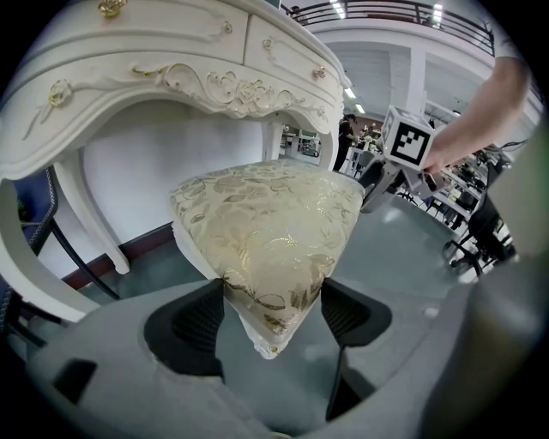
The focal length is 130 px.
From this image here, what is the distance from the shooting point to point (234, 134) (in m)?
0.579

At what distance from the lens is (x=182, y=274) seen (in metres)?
0.418

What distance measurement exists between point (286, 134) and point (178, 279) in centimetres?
463.7

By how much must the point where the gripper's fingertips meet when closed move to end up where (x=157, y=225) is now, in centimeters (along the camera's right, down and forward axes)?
(-54.6, -1.3, 36.4)

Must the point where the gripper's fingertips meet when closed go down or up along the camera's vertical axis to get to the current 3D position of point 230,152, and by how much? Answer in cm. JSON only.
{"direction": "up", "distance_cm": 39.1}

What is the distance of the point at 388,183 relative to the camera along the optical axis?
19.0 centimetres

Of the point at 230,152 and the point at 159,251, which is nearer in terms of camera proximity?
the point at 159,251

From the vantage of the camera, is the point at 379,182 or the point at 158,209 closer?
the point at 379,182

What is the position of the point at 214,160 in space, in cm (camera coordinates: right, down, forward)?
(-29.4, -27.6, 57.8)

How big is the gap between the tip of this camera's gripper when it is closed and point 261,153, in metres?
0.815

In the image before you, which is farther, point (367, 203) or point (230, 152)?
point (230, 152)

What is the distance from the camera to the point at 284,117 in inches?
21.62

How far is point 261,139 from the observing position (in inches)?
28.37

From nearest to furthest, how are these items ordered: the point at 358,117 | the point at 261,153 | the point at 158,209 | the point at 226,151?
the point at 158,209 → the point at 226,151 → the point at 261,153 → the point at 358,117

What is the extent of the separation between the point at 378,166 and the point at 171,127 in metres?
0.674

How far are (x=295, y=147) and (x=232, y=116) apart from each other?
14.868ft

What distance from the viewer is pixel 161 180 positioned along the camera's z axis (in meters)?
0.424

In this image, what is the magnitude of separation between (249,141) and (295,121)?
37.2 cm

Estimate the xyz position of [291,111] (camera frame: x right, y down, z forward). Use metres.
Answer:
(0.042, -0.264, 0.272)

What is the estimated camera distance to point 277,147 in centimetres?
71.7

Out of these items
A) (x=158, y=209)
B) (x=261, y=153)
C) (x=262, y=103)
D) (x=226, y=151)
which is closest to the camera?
(x=262, y=103)

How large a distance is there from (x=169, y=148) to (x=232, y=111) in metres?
0.421

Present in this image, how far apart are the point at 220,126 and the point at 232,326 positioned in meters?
0.791

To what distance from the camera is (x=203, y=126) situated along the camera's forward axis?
448mm

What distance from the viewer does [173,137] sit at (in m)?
0.382

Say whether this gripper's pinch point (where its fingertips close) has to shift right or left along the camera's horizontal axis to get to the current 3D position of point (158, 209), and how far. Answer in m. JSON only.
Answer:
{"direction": "left", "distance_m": 0.521}

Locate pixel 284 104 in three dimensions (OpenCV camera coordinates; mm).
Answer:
(21, -243, 227)
